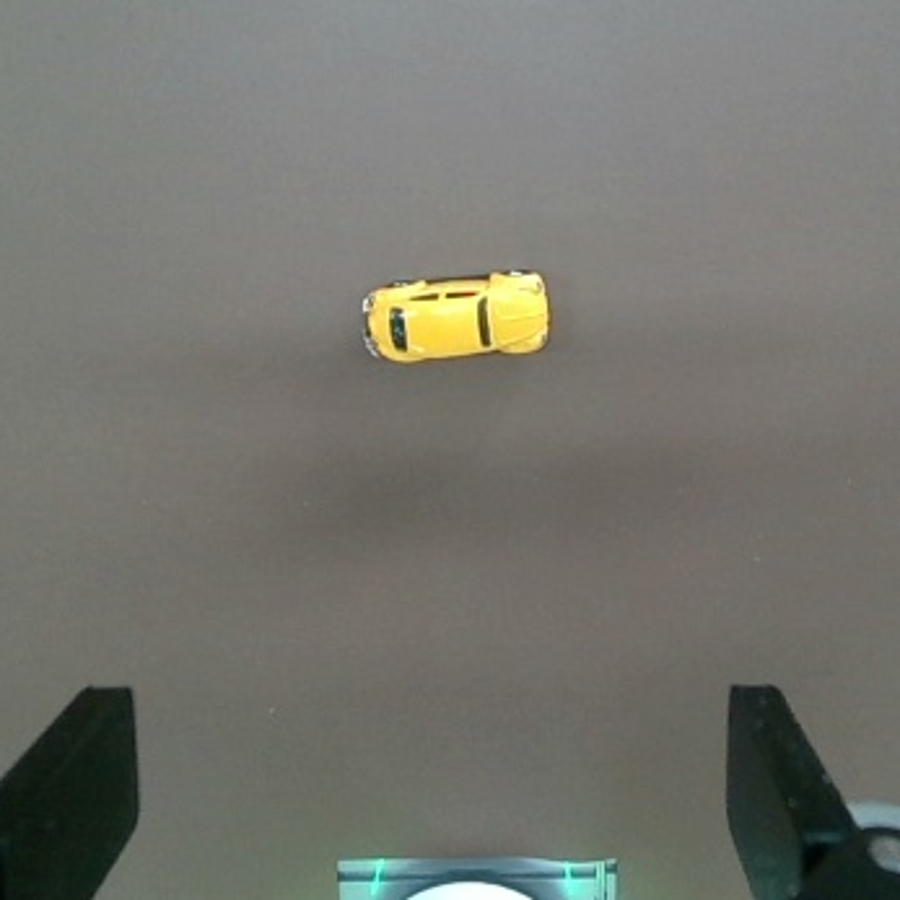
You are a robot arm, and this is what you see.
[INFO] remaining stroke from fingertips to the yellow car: 419 millimetres
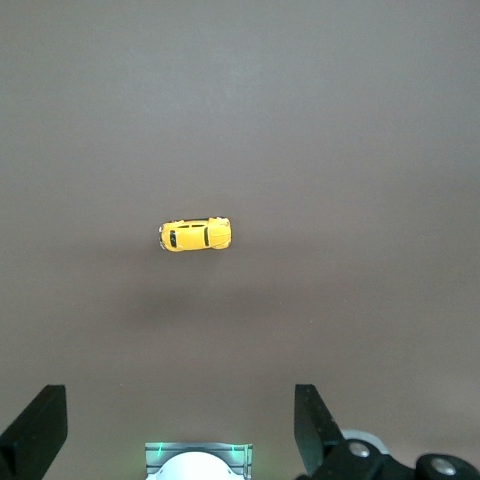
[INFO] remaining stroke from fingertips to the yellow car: 418 millimetres
